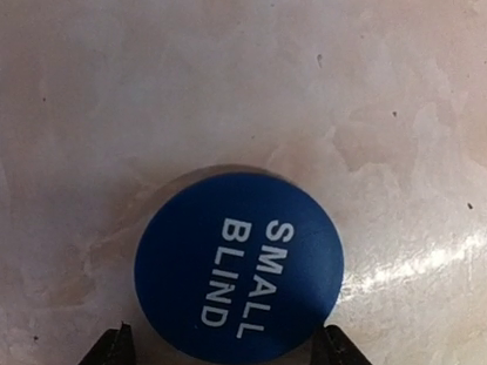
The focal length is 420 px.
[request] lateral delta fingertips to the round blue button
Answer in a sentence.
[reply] The left/right gap between the gripper fingers and the round blue button measures 4 millimeters right.
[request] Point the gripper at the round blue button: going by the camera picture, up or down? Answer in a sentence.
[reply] Pointing the TCP at the round blue button means moving it in the image up.
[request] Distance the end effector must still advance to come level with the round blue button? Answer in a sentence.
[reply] Moving straight along its axis, the tool tip reaches the level of the round blue button after 8 millimeters.
